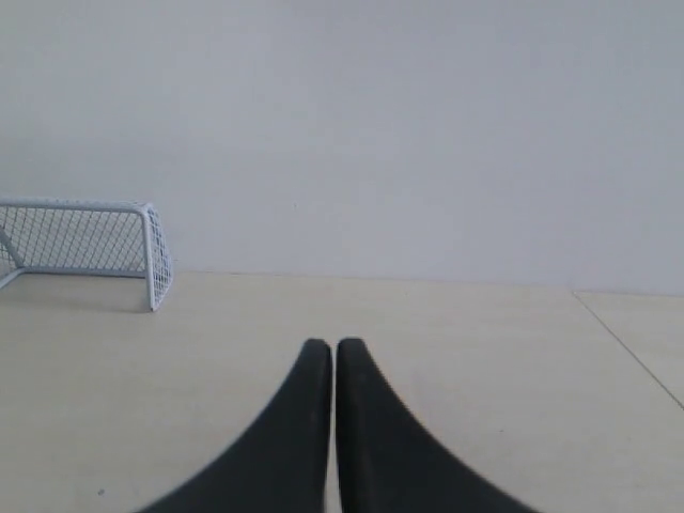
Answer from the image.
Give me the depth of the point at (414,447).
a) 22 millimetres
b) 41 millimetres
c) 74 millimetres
c
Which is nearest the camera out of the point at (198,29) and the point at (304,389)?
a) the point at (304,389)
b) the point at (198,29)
a
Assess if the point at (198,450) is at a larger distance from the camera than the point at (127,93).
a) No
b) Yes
a
